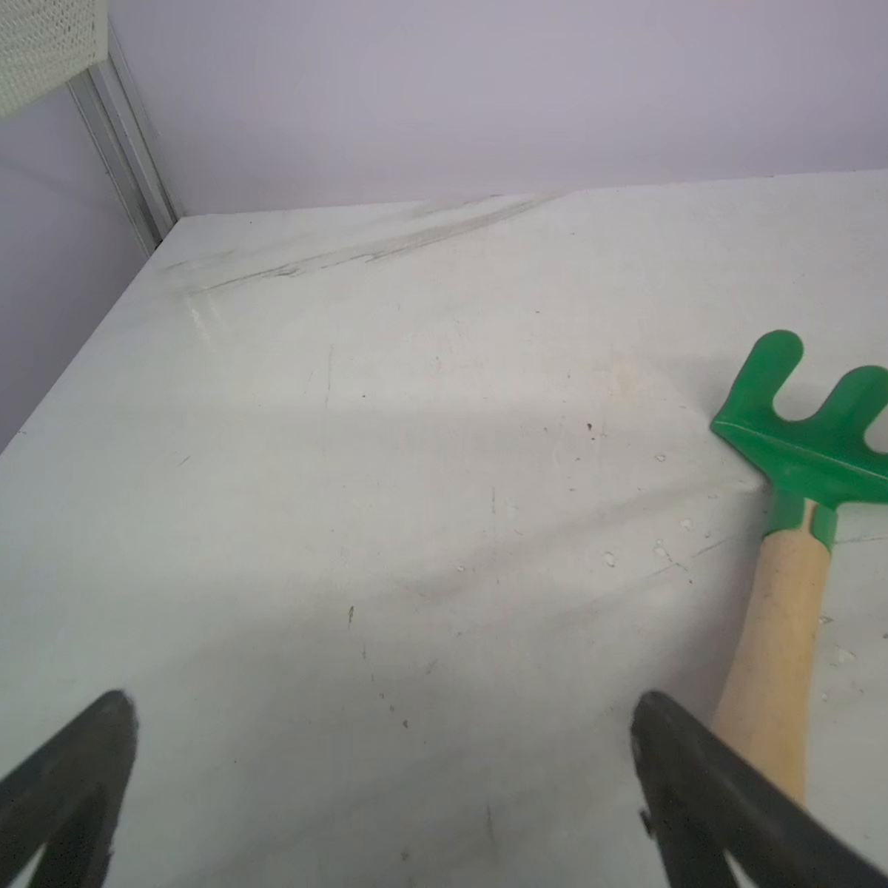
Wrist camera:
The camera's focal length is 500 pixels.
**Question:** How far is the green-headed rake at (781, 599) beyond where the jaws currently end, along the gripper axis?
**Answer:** About 4.8 cm, forward only.

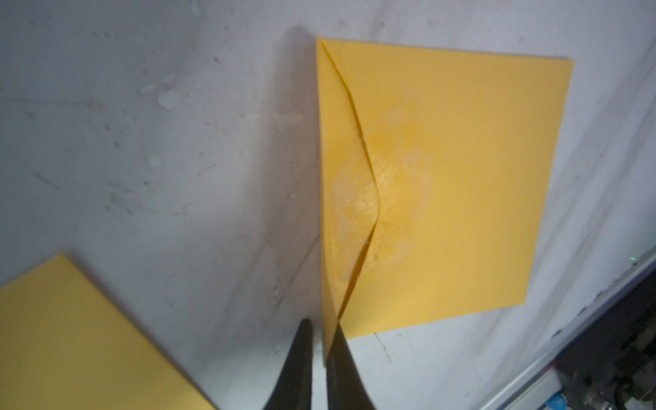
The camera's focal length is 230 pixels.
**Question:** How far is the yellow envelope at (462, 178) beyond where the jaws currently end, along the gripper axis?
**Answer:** About 2.8 cm, forward only.

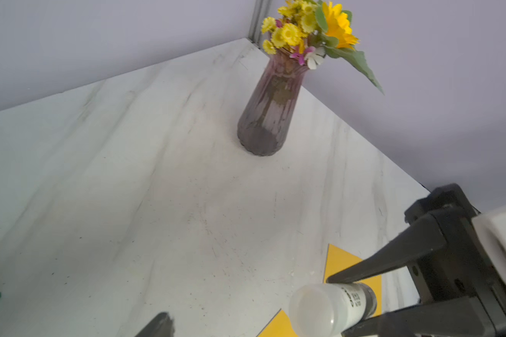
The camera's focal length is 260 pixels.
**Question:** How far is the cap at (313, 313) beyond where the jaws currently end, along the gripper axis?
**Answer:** About 2.7 cm, forward only.

